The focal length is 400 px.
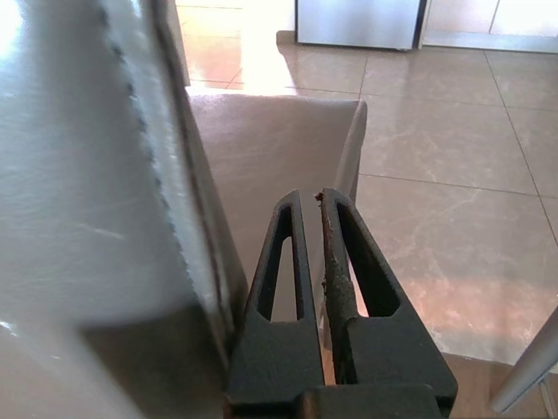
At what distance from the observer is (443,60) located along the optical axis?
209.8 cm

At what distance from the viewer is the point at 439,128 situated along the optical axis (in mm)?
1577

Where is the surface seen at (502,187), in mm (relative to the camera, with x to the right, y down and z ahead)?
(735, -73, 1283)

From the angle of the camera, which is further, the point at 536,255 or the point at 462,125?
the point at 462,125

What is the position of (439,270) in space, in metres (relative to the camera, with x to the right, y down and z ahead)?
(0.423, 0.160, 1.033)

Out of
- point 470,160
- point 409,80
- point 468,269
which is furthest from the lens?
point 409,80

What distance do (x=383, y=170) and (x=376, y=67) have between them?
91.4 cm

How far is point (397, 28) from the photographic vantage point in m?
2.105

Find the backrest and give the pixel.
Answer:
(41,207)

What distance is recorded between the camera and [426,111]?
1686 mm

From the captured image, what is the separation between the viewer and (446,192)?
50.29 inches

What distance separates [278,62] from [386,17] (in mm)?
618

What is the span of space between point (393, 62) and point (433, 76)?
0.792 ft

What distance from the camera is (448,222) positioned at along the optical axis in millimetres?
1171

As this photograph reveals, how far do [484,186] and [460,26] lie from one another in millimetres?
1276

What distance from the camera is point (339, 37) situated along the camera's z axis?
2215 millimetres

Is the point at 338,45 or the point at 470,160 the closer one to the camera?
the point at 470,160

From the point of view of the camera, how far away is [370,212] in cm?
121.1

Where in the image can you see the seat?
[269,138]
